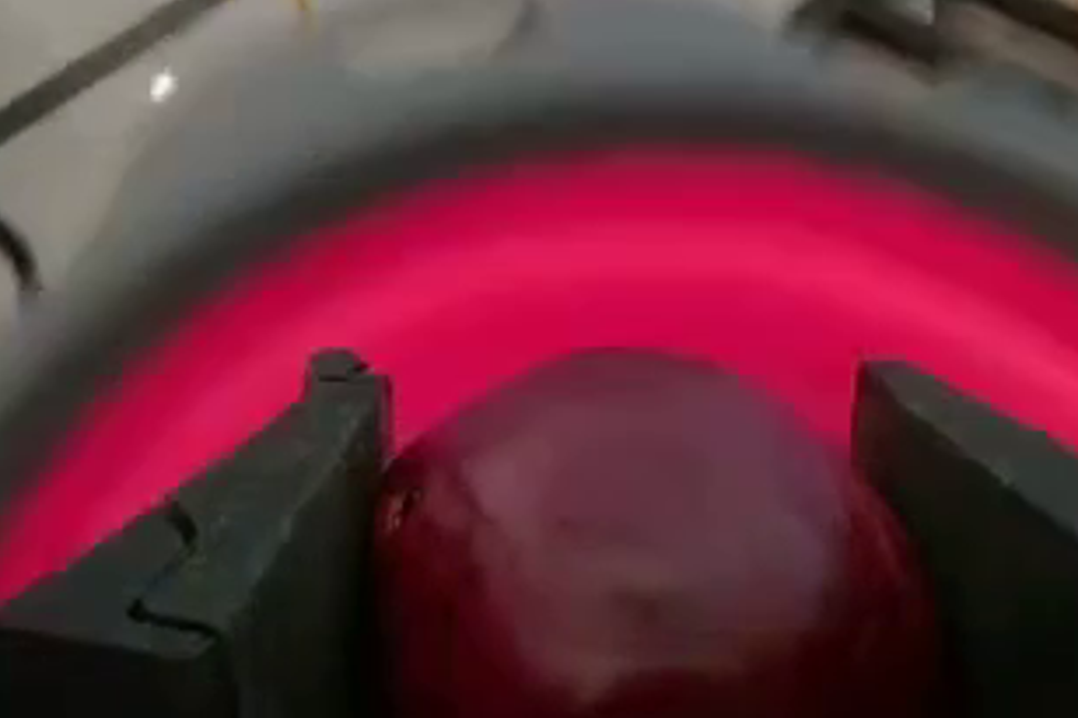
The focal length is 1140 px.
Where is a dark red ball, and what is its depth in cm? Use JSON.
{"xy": [617, 611], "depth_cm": 7.2}
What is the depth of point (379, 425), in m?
0.09
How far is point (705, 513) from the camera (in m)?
0.08
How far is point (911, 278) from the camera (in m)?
0.17
